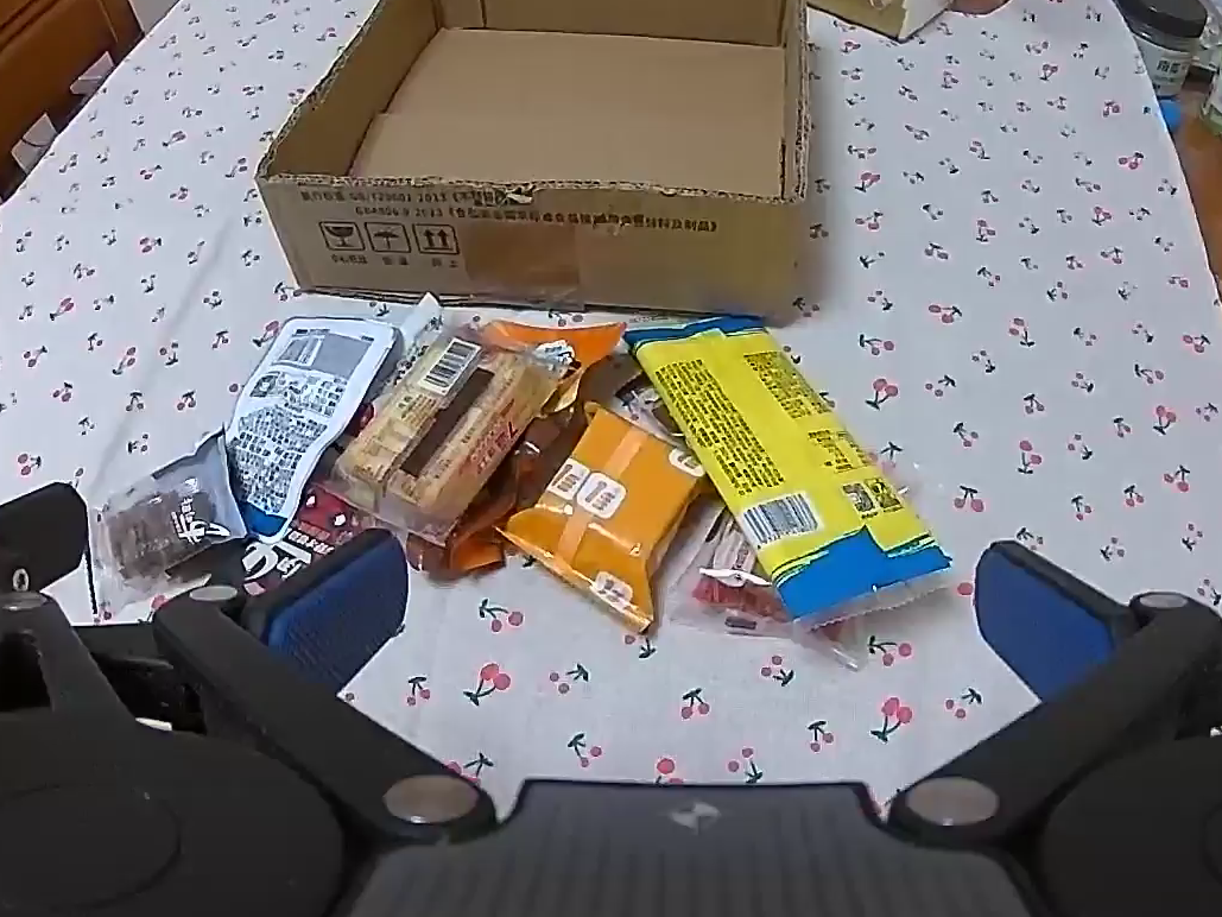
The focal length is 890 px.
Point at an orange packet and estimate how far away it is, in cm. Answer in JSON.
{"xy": [608, 512], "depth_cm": 32.7}
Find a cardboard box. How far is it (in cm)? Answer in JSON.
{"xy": [536, 126], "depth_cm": 49.9}
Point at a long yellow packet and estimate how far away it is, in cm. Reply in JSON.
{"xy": [840, 544], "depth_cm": 30.1}
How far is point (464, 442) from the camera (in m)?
0.322
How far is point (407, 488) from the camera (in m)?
0.311
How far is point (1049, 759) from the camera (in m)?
0.060
